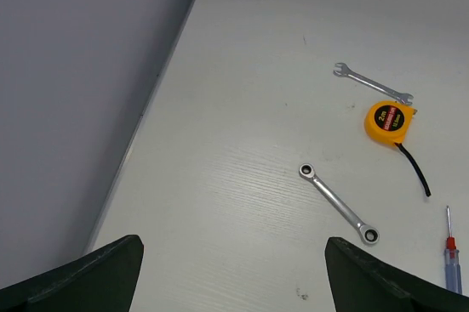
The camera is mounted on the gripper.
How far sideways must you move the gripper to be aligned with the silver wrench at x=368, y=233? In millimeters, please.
right by 163 mm
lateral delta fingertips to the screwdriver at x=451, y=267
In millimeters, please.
right by 257 mm
